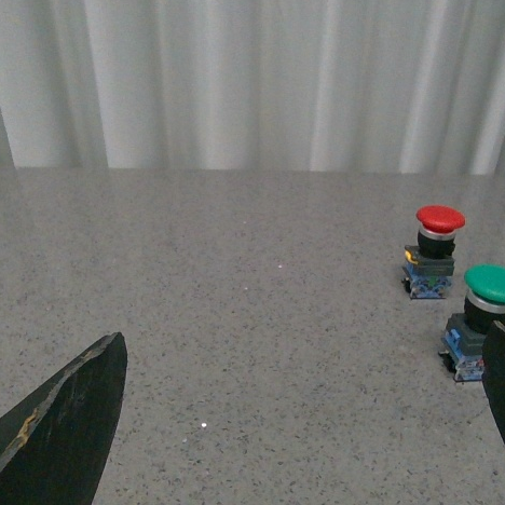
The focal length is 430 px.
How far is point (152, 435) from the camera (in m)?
0.257
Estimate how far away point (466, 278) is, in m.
0.278
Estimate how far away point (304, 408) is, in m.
0.276
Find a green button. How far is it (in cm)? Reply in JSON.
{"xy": [493, 283], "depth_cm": 26.9}
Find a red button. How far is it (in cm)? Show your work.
Position in the image: (441, 219)
Edge pixels: (419, 219), (464, 219)
Span in the image = 464 − 419 = 45 px
Real span ≈ 3.6 cm
Distance = focal length × real span ÷ span in the image = 430 × 3.6 ÷ 45 = 34.4 cm
